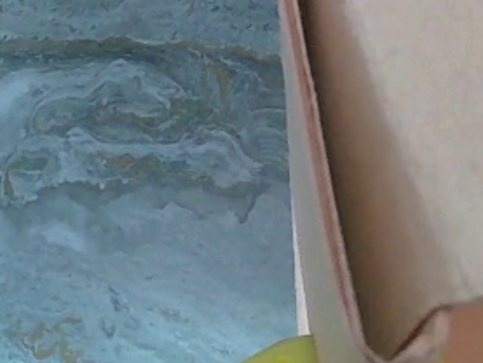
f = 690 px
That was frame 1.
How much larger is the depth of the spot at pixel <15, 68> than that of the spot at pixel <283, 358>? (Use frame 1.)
The spot at pixel <15, 68> is farther by 19.8 cm.
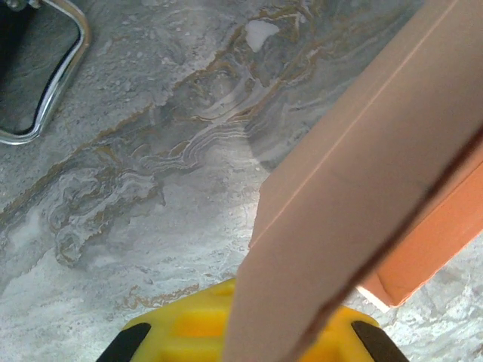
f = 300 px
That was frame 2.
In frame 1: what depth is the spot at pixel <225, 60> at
The camera is 27.2 cm from the spot at pixel <225, 60>.
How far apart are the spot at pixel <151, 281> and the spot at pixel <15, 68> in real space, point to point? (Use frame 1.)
10.1 cm
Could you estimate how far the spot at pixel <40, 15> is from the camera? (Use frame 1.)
The camera is 28.4 cm from the spot at pixel <40, 15>.
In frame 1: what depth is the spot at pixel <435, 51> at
Around 5.3 cm.
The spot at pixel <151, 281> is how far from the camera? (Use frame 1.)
The depth is 26.7 cm.
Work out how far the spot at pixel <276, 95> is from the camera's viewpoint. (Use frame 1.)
Around 26.8 cm.
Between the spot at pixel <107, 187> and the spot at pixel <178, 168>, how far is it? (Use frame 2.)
Somewhere around 5.7 cm.
